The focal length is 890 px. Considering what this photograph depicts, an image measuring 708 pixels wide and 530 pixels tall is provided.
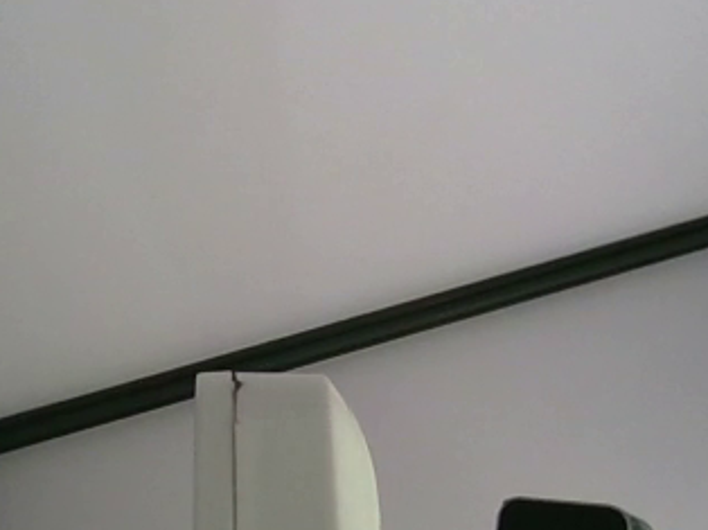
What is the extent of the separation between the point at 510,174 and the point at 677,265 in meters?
0.313

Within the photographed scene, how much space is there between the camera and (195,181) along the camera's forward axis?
0.754m

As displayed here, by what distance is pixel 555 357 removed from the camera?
1017 mm

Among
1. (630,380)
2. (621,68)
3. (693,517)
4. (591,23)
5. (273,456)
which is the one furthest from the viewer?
(630,380)

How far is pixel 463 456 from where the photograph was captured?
945 millimetres

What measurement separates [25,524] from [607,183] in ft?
2.360

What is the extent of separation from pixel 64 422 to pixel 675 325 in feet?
2.312

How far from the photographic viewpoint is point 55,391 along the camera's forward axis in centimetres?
93.2

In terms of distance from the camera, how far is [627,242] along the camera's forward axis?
1.086m

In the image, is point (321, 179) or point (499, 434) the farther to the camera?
point (499, 434)

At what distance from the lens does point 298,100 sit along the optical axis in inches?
28.44

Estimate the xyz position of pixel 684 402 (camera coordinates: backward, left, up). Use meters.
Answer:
(-0.987, -0.363, -0.153)

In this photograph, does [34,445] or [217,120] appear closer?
[217,120]

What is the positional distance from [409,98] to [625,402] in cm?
44.6

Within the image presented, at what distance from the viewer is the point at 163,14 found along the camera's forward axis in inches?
24.11

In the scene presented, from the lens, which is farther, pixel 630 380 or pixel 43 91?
pixel 630 380

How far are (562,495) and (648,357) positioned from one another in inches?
7.95

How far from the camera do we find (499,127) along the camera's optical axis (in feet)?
2.749

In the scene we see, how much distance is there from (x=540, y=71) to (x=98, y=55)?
0.382m

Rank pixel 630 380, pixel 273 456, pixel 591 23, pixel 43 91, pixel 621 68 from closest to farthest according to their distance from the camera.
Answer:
pixel 273 456, pixel 43 91, pixel 591 23, pixel 621 68, pixel 630 380

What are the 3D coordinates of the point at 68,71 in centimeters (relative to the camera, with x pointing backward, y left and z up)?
(-61.9, 20.0, 13.5)

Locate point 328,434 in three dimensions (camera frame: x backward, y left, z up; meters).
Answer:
(-0.076, 0.002, -0.015)

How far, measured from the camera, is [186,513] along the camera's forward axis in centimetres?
90.6
